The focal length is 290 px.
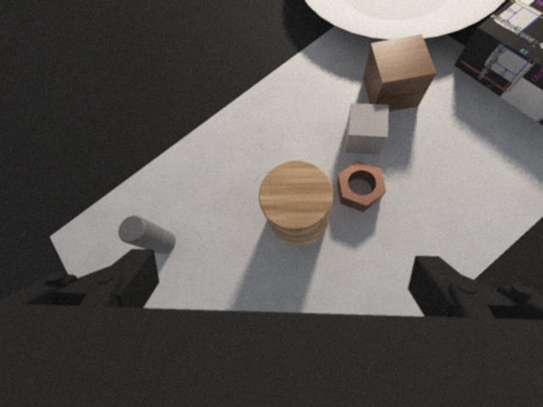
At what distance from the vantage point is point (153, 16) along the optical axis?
0.334m

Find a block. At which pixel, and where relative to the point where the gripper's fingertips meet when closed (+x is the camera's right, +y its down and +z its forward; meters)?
[366, 128], offset (0.069, -0.081, 0.115)

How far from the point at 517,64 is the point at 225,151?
238 millimetres

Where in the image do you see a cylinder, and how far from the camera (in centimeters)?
[296,202], 18.2 centimeters

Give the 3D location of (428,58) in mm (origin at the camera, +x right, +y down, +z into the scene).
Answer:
(119, -110, 222)

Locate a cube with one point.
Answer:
[399, 72]

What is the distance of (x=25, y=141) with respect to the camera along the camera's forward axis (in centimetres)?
29.9

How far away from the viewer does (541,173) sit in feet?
0.731

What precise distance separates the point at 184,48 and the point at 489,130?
299 millimetres

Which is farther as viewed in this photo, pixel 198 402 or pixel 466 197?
pixel 466 197

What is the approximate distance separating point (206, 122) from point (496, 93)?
254 mm

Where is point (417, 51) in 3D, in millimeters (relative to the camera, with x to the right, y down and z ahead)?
(113, -117, 225)

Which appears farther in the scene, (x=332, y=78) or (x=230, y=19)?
(x=230, y=19)

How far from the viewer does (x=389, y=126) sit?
252 millimetres

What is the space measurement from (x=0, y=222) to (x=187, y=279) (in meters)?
0.195

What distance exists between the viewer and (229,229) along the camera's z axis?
0.790 feet

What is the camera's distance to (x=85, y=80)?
316 millimetres

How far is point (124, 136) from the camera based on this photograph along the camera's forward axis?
28.5cm

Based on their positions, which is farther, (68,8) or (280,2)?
(68,8)

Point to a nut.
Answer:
[366,175]

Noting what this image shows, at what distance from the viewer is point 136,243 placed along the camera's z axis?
0.199 m
